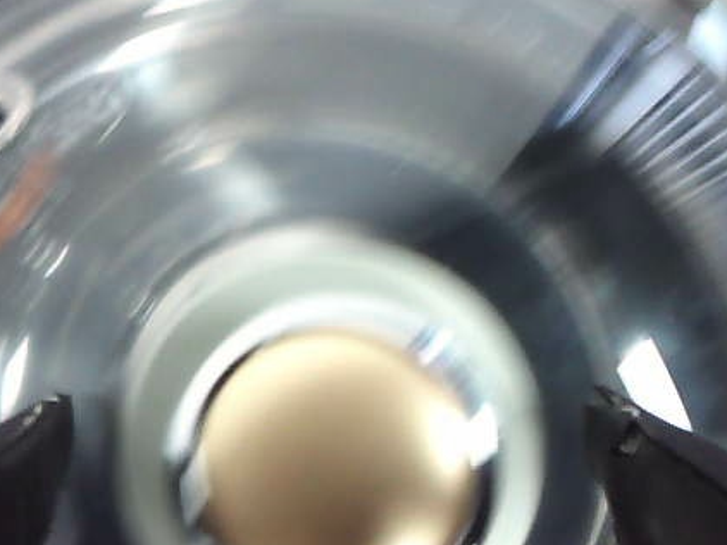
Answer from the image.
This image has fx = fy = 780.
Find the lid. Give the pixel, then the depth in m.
x=286, y=154, 0.198 meters
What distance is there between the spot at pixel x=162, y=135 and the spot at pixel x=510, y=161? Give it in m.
about 0.088 meters
